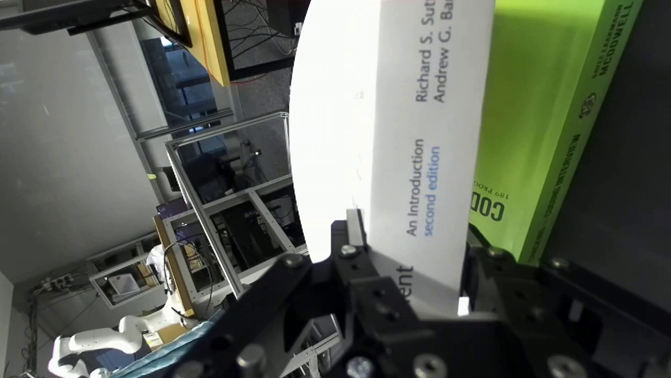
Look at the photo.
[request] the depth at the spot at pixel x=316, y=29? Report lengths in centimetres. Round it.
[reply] I'd say 51 centimetres.
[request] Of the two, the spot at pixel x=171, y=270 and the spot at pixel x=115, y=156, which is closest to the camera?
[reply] It's the spot at pixel x=171, y=270.
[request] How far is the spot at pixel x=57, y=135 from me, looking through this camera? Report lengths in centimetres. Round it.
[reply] Roughly 345 centimetres.
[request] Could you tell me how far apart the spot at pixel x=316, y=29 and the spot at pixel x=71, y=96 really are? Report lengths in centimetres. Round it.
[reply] Around 379 centimetres.
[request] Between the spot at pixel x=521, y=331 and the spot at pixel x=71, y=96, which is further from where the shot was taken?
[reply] The spot at pixel x=71, y=96, it's more distant.
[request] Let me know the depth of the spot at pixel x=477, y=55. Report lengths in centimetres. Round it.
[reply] That's 11 centimetres.
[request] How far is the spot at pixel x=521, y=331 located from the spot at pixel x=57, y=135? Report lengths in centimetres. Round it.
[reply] About 432 centimetres.
